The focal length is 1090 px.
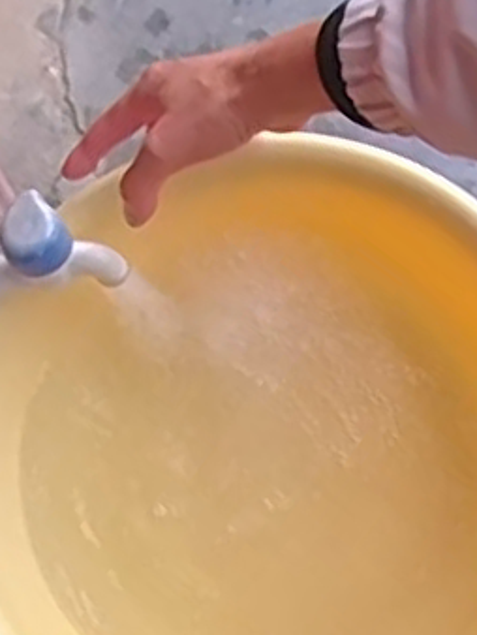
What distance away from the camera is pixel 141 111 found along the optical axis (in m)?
0.611

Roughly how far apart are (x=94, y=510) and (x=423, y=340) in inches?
9.37

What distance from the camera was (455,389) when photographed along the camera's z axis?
702 millimetres

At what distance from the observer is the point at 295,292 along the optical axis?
71.0 cm

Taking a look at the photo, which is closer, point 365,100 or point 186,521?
point 365,100

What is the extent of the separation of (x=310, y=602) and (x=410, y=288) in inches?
8.40

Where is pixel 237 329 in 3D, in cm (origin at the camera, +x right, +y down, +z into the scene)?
(-0.1, 0.8, 70.9)

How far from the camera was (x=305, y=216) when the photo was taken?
2.394 ft

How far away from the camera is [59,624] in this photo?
2.166ft

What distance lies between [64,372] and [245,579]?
176mm

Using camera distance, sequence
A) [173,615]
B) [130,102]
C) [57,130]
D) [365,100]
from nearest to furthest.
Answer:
[365,100]
[130,102]
[173,615]
[57,130]

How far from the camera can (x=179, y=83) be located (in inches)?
22.44

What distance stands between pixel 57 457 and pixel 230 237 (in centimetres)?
18.0

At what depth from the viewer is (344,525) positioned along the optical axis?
2.280 ft

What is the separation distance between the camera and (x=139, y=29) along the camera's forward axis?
1483 mm

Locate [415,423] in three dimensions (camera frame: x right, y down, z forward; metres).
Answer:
(0.114, 0.069, 0.699)

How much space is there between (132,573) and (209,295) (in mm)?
184

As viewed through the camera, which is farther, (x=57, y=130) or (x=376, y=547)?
(x=57, y=130)

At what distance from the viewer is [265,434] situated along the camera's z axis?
70.6cm

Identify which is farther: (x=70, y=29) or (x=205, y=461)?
(x=70, y=29)

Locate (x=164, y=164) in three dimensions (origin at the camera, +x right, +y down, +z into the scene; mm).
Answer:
(-39, -80, 578)

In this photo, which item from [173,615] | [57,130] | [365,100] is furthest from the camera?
[57,130]

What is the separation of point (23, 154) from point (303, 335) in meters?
0.810
